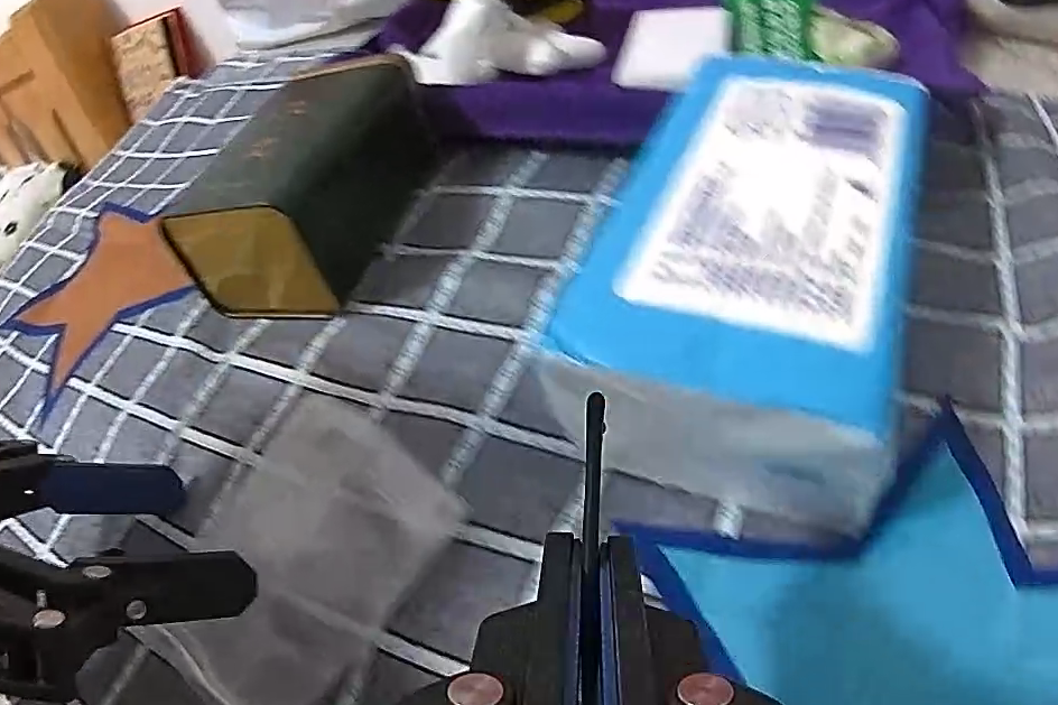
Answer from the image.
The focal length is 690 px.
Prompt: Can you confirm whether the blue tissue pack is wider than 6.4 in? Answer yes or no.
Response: no

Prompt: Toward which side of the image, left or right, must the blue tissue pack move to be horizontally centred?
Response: left

